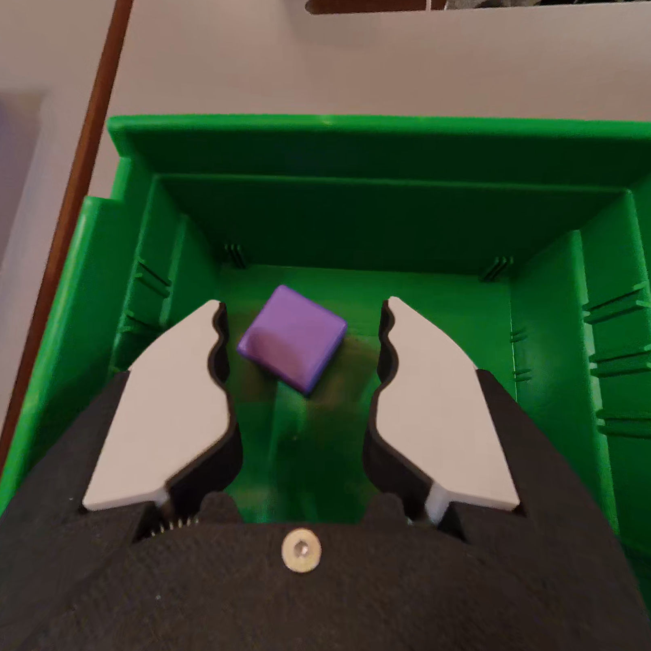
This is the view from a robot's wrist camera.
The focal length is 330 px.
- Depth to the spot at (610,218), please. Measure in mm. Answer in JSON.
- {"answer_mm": 146}
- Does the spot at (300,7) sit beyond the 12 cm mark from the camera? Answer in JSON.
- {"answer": true}
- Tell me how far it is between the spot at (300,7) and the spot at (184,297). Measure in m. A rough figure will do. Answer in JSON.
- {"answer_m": 0.28}
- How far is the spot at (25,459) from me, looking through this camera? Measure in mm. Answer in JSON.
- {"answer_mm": 91}
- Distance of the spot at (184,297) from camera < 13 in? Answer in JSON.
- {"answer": true}
